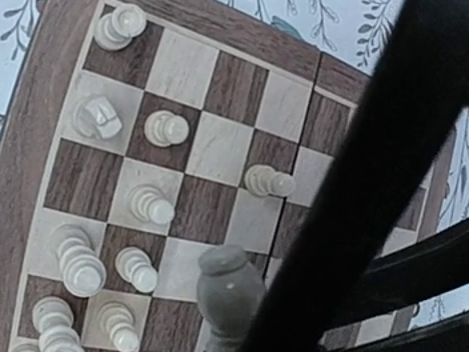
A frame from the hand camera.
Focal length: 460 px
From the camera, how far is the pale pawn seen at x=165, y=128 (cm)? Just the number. 19.7
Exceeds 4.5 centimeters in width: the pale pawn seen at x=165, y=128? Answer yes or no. No.
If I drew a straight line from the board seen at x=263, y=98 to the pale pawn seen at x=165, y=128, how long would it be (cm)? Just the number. 5.6
